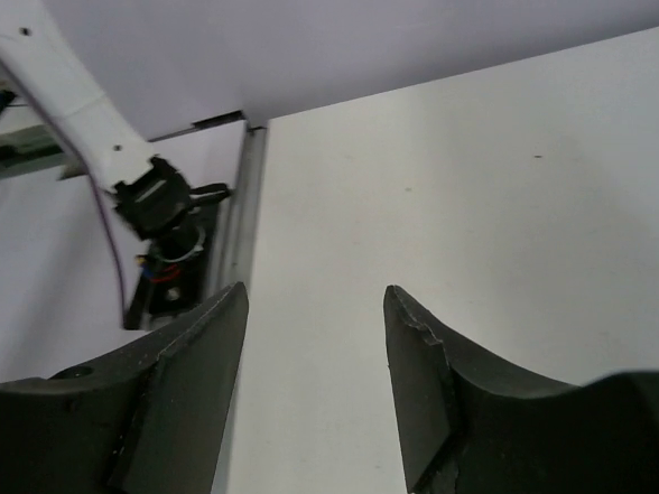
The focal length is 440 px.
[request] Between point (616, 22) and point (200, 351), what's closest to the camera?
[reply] point (200, 351)
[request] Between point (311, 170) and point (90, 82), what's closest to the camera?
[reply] point (90, 82)
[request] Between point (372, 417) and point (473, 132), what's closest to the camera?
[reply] point (372, 417)
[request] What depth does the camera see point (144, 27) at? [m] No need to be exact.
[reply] 0.68
